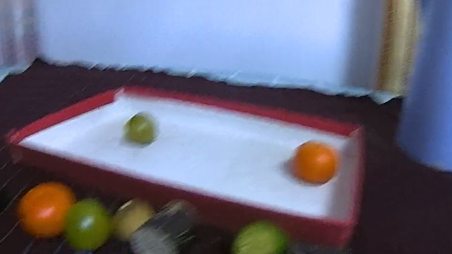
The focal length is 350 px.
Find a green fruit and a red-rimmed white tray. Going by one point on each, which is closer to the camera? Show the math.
Green fruit: pixel (87, 220), depth: about 22.0 cm
Red-rimmed white tray: pixel (217, 154), depth: about 36.0 cm
Compare the depths: 22.0 < 36.0
Answer: green fruit
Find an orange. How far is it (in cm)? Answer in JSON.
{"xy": [316, 161], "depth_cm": 29.3}
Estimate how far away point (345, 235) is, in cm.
20.6
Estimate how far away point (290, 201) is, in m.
0.281
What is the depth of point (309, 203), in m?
0.280
